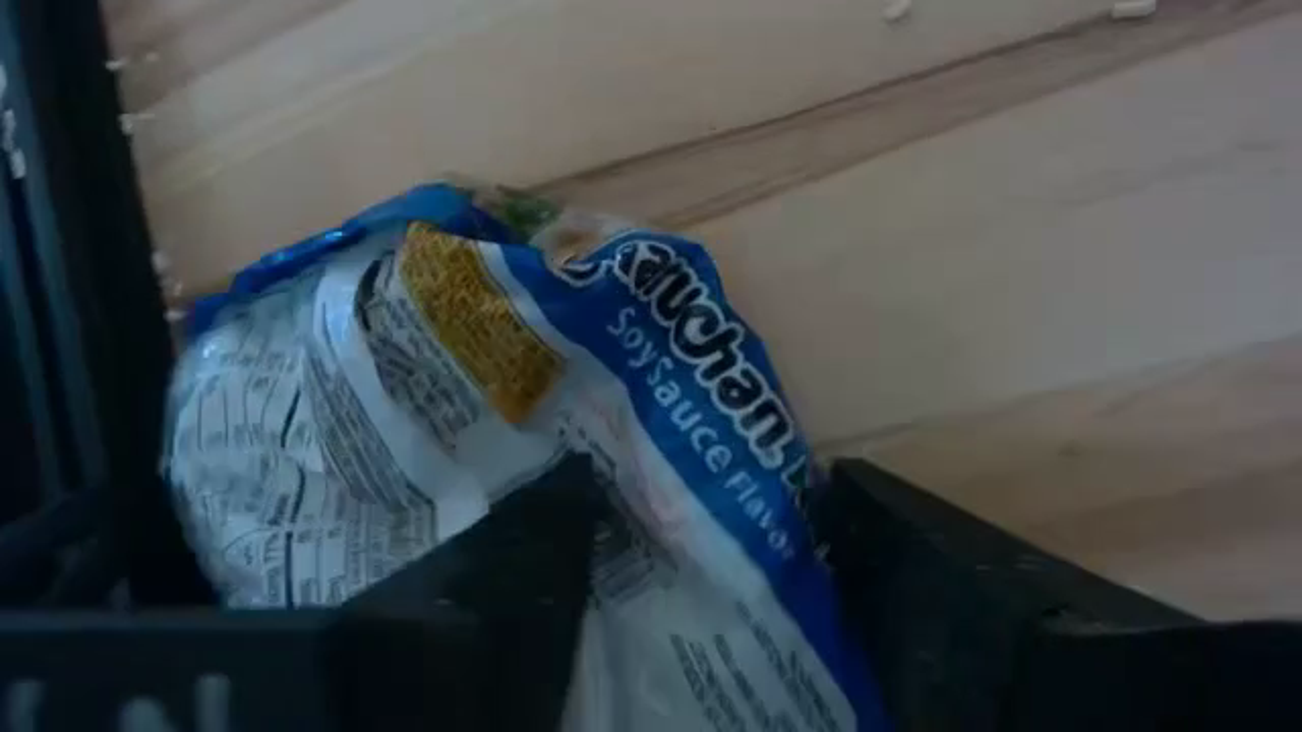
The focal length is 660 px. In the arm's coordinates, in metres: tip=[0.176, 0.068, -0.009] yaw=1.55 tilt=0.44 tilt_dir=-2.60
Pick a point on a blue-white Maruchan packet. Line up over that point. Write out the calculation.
Blue-white Maruchan packet: at (611, 470)
Spot straight below the gripper: (716, 486)
Error right in the picture ≈ -0.013 m
Error up in the picture ≈ 0.004 m
Picture right, in the arm's axes = (cos(yaw), sin(yaw)) = (cos(1.55), sin(1.55)) = (0.021, 1.000)
Picture up, in the arm's axes = (-sin(yaw), cos(yaw)) = (-1.000, 0.021)
Move = error right × picture right + error up × picture up = -0.013 × (0.021, 1.000) + 0.004 × (-1.000, 0.021) = (-0.004, -0.013) m
Goal = tip + move = (0.176, 0.068) + (-0.004, -0.013) = (0.172, 0.055) m
Distance to move = √((-0.004)² + (-0.013)²) = 0.014 m
Lined up before moving (within 0.02 m)? 0.014 < 0.02, so yes
